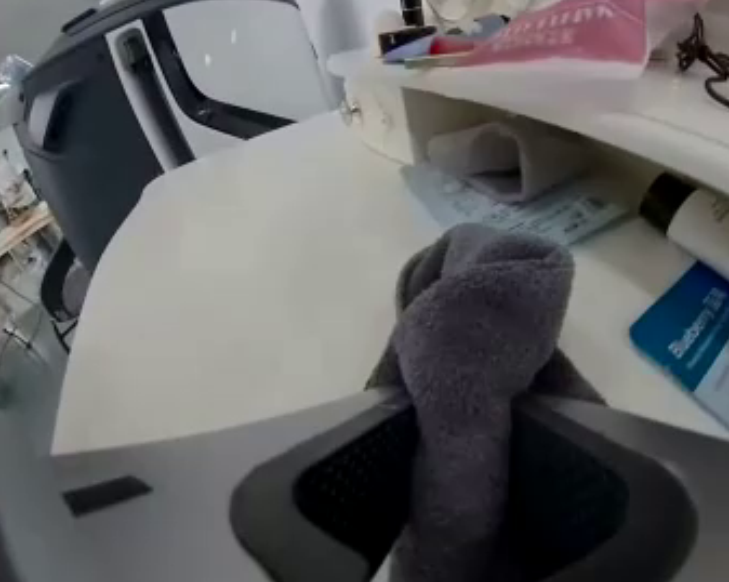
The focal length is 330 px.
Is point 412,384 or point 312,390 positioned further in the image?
point 312,390

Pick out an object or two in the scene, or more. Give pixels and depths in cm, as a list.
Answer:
- blue booklet (719,310): 9.0 cm
- grey cloth (470,310): 9.5 cm

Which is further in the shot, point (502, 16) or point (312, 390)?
point (502, 16)

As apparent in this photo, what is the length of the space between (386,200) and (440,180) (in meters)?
0.04

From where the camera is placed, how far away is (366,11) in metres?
0.53

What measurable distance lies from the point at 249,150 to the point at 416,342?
1.419 feet

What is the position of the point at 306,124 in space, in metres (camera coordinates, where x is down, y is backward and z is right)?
(-0.242, -0.460, -0.097)

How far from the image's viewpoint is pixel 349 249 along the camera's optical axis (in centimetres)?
21.2

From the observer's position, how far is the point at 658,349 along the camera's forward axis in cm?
9.6

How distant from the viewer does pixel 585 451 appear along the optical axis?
0.06 m

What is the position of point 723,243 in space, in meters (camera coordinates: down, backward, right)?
(-0.016, -0.093, 0.166)

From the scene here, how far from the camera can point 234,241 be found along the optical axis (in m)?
0.26

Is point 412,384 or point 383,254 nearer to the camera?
point 412,384

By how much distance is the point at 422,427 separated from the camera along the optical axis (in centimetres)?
9.6

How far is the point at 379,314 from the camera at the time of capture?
167mm

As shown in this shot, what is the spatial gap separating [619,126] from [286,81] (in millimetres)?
687

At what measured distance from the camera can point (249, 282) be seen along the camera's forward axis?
8.65 inches

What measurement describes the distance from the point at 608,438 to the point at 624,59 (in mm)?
106
